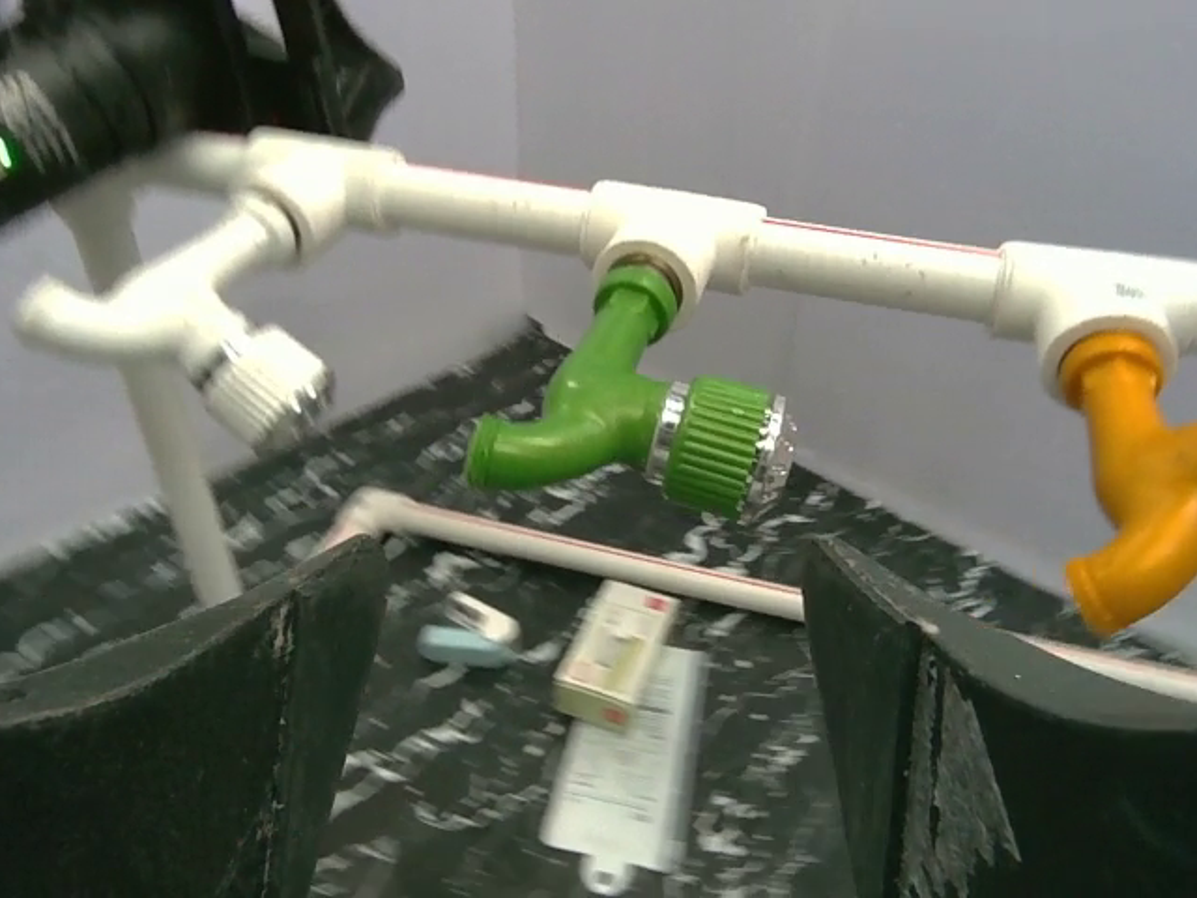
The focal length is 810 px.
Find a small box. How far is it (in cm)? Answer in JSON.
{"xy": [606, 668], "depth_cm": 55.8}
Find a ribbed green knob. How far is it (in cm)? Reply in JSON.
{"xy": [722, 431], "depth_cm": 21.4}
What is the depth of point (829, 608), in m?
0.13
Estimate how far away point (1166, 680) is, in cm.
59.8
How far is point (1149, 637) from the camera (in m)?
0.67
